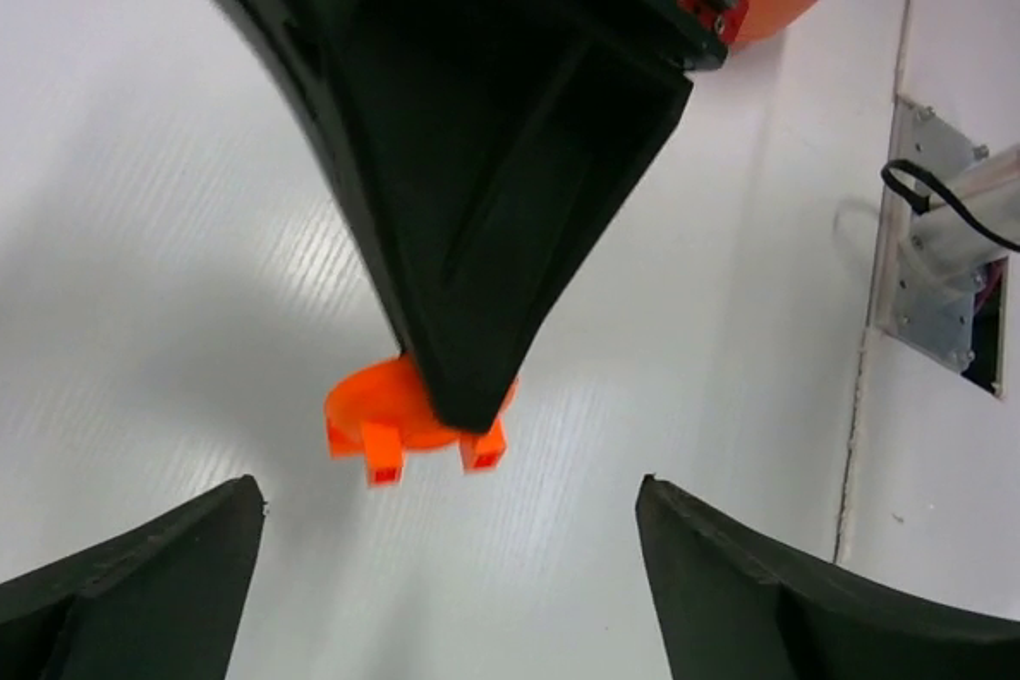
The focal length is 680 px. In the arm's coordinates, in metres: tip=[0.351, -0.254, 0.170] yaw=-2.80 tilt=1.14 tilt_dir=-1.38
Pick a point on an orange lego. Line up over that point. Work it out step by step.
Orange lego: at (380, 419)
Where the gripper would land: (344, 540)
Gap right in the image ≈ -0.015 m, after correcting for the viewing angle (in raw pixels, the point is right of the landing spot)
Gap up in the image ≈ 0.017 m
Image right, in the arm's axes = (cos(yaw), sin(yaw)) = (cos(-2.80), sin(-2.80)) = (-0.942, -0.335)
Image up, in the arm's axes = (-sin(yaw), cos(yaw)) = (0.335, -0.942)
Move = gap right × image right + gap up × image up = -0.015 × (-0.942, -0.335) + 0.017 × (0.335, -0.942) = (0.020, -0.011) m
Target = tip + move = (0.351, -0.254) + (0.020, -0.011) = (0.371, -0.265) m
Distance to move = √(0.020² + (-0.011)²) = 0.023 m
Lined up before moving (within 0.02 m)? 0.023 ≥ 0.02, so no
